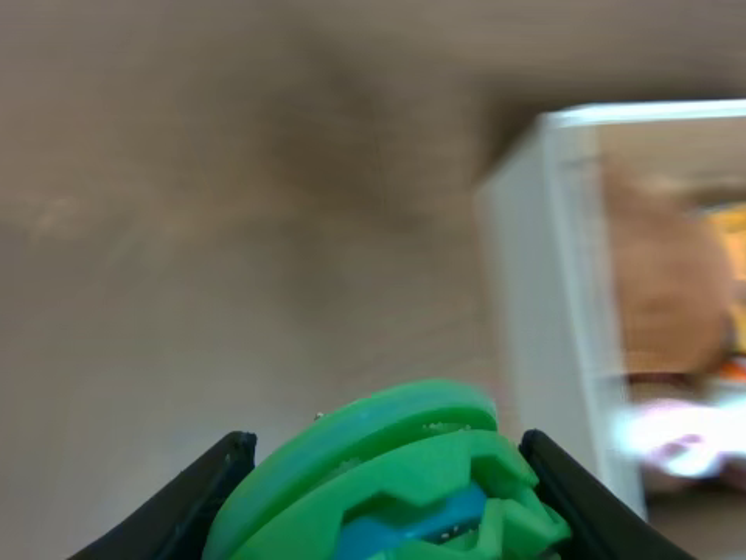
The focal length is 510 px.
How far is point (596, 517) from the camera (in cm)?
6.4
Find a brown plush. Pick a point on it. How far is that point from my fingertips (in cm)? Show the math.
Where the fingertips would meet: at (371, 460), depth ≈ 9.5 cm
Brown plush: at (673, 279), depth ≈ 21.5 cm
Forward = object depth − fingertip depth = 21.5 − 9.5 = 12.0 cm
Right of the fingertips ≈ 12.8 cm
Down from the fingertips ≈ -3.5 cm
Straight-line distance = √(forward² + right² + down²) = √(12.0² + 12.8² + (-3.5)²) = 17.9 cm
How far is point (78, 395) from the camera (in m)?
0.26
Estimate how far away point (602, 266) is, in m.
0.22
